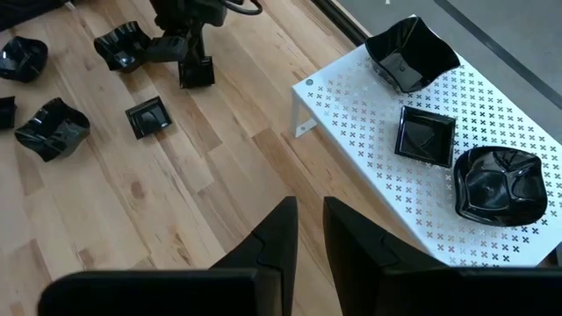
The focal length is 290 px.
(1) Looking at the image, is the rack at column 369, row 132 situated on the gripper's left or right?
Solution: right
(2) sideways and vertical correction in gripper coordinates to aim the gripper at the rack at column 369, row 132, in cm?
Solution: 8.8 to the right; 3.7 down
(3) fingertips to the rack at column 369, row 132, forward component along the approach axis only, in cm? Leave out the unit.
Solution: 23.5
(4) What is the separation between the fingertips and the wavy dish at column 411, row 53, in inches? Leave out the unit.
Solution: 13.1
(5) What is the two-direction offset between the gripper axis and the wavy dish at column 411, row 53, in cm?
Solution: 14.9 to the right; 5.3 up
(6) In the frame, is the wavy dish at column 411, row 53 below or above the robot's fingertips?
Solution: above
